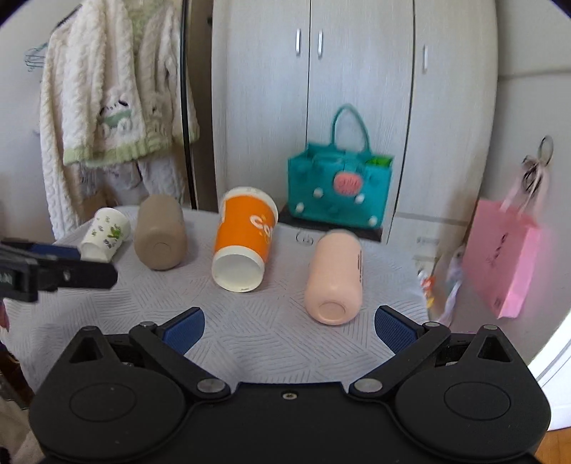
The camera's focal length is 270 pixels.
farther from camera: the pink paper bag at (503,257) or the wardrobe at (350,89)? the wardrobe
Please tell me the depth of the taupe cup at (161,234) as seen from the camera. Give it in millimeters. 295 mm
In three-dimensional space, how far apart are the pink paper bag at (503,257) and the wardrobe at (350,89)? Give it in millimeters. 688 mm
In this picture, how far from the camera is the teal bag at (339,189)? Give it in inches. 27.8 in
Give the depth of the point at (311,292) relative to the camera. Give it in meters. 0.251 m
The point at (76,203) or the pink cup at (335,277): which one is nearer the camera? the pink cup at (335,277)
